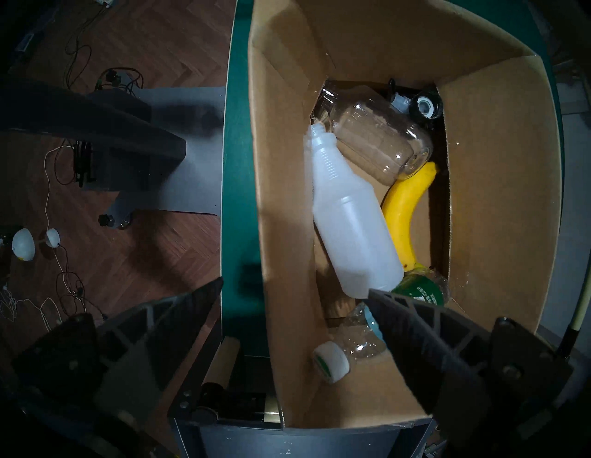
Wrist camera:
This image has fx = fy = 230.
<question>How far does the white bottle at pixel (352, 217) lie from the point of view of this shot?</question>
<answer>The camera is 0.217m from the white bottle at pixel (352, 217).</answer>
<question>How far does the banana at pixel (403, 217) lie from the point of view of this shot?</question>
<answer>The camera is 0.256m from the banana at pixel (403, 217).</answer>
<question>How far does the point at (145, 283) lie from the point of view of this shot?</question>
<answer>The camera is 1.130m from the point at (145, 283).</answer>
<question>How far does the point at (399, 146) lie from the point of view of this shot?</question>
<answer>The camera is 0.236m from the point at (399, 146).</answer>
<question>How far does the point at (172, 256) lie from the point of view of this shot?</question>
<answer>The camera is 1.105m from the point at (172, 256).</answer>
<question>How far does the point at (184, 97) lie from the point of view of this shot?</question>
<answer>The camera is 0.897m from the point at (184, 97).</answer>
